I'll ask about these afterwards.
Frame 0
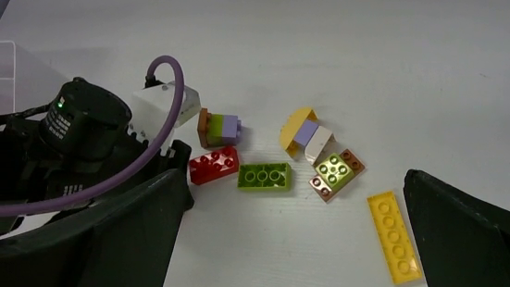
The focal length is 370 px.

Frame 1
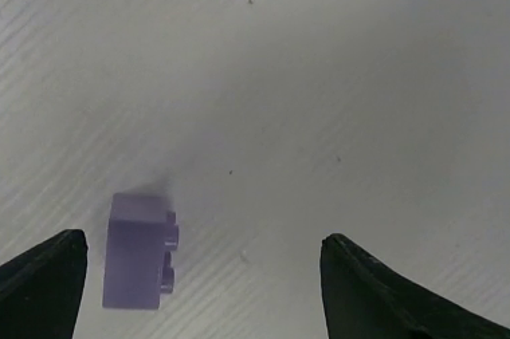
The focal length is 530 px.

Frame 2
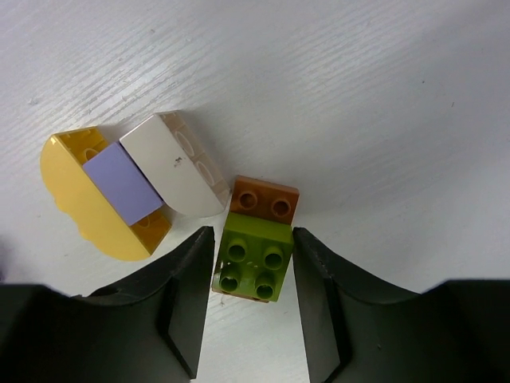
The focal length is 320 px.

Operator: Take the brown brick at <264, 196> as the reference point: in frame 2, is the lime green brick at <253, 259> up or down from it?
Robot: down
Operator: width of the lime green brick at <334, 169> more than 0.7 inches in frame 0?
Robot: yes
